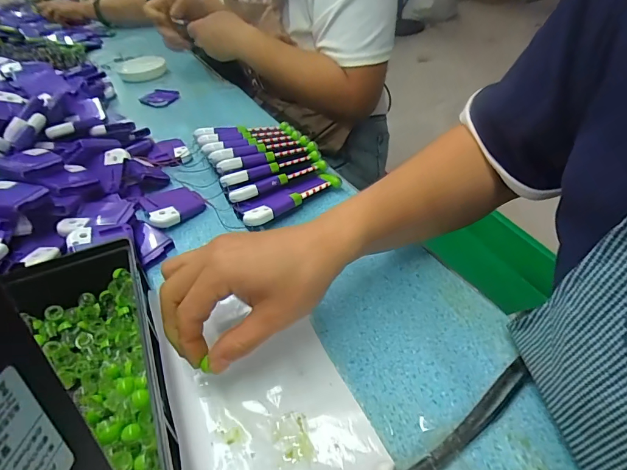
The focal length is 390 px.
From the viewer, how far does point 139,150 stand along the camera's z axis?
504mm

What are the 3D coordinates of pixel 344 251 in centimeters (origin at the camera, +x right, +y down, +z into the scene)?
(2.1, 1.1, 25.8)

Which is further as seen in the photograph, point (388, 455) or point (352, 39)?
point (352, 39)

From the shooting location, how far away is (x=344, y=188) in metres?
0.439

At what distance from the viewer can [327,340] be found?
11.72 inches

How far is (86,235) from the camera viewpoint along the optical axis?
35.2 cm

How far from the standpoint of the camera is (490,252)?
719mm

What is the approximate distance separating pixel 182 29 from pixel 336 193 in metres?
0.482

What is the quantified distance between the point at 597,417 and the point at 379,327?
0.144 meters

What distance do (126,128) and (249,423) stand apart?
41.6cm

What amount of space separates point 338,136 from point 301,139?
31.6cm

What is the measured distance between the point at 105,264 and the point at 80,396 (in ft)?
0.332

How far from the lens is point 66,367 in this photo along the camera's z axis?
0.941 ft

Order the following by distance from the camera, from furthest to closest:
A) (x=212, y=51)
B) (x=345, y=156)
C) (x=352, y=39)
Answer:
1. (x=345, y=156)
2. (x=212, y=51)
3. (x=352, y=39)

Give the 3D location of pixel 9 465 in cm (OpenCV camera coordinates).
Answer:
(-7.2, 5.5, 9.2)

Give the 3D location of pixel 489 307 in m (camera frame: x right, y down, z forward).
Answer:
(0.142, 0.059, 0.314)

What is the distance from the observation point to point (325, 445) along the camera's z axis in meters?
0.241

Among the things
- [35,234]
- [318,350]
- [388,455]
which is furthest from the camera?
[35,234]

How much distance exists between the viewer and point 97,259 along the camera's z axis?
0.311m

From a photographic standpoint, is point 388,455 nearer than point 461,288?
Yes

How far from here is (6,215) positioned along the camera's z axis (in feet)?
1.119

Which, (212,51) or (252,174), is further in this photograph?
(212,51)

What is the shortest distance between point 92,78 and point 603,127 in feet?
2.488
